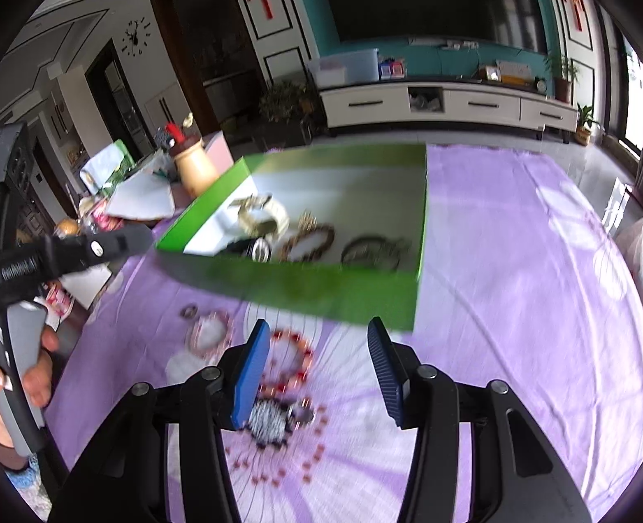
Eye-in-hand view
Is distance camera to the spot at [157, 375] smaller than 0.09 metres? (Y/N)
N

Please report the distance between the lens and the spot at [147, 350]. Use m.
0.238 metres

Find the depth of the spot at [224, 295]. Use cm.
26.7 centimetres

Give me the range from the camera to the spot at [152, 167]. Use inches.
18.0 inches

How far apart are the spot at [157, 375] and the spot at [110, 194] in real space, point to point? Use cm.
55.8 centimetres

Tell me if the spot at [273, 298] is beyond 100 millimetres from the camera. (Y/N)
Y

